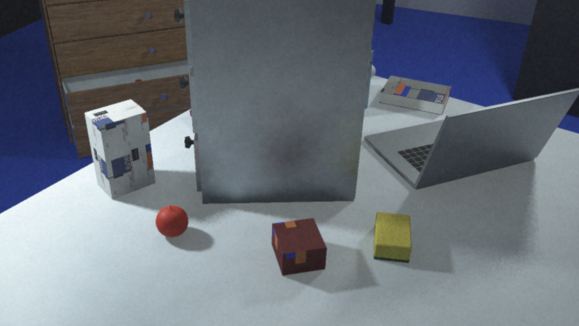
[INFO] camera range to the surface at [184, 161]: 1371 millimeters
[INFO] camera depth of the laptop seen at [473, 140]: 1235 millimeters
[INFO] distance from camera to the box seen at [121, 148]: 1200 millimeters
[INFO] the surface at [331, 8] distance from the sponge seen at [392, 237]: 425 millimeters
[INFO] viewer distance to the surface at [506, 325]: 977 millimeters
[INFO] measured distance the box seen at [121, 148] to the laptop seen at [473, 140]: 715 millimeters
